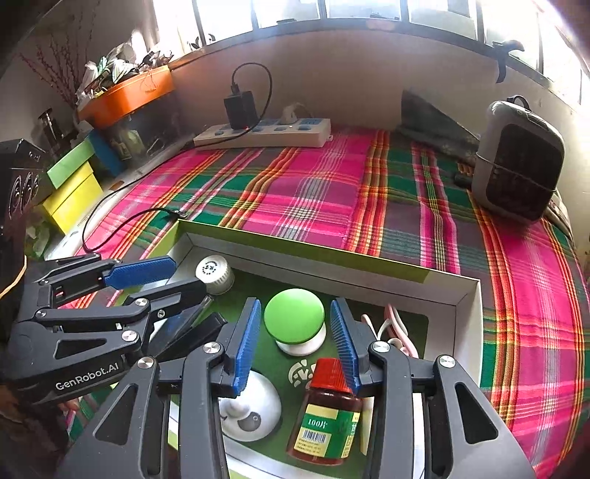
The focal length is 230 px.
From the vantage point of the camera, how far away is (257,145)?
1.149 ft

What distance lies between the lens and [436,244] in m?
0.176

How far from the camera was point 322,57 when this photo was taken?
290 mm

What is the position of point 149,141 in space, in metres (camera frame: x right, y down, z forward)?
(-0.348, -0.257, 0.425)

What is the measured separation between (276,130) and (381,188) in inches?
7.78

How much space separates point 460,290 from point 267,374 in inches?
5.37

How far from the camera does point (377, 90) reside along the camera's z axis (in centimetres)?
30.1

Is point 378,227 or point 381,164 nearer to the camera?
point 378,227

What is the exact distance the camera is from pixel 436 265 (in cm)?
16.2

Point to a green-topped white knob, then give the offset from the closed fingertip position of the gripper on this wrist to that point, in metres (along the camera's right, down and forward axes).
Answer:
[295, 317], offset (0.000, 0.001, -0.011)

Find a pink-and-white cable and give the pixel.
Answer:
[391,324]

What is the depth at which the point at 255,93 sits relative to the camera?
1.247 ft

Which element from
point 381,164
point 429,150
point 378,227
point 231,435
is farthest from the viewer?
point 429,150

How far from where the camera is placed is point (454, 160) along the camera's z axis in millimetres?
270

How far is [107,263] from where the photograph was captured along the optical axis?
121mm

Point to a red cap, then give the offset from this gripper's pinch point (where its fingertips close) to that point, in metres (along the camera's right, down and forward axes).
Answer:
(330,374), offset (0.017, 0.025, -0.033)

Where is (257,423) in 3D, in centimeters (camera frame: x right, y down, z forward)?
(-1.9, 9.3, 9.2)

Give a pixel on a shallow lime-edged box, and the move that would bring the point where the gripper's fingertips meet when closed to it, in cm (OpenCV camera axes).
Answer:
[313,254], offset (1.2, -3.2, 1.9)

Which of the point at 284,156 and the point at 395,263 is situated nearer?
the point at 395,263

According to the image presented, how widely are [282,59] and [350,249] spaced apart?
0.379 metres

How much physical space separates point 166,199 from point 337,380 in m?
0.309
